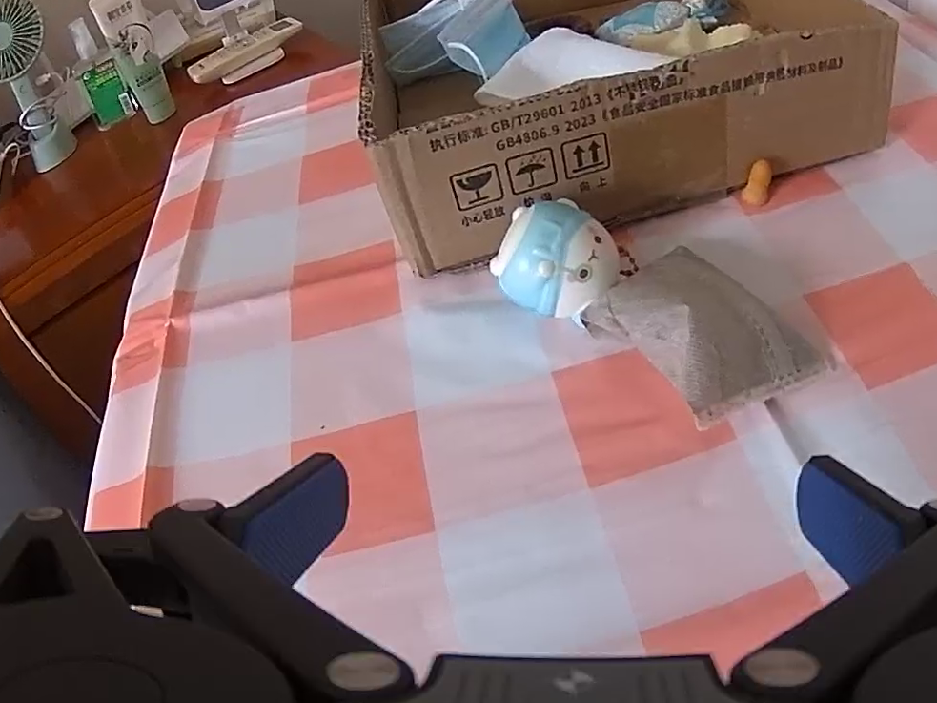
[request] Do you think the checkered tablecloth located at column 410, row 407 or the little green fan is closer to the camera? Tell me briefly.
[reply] The checkered tablecloth is nearer the lens.
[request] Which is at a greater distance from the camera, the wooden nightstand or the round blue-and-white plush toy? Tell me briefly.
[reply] Looks like the wooden nightstand.
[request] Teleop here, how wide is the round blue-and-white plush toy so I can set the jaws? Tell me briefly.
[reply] Approximately 0.046 m.
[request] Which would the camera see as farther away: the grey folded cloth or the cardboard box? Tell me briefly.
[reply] The cardboard box is further.
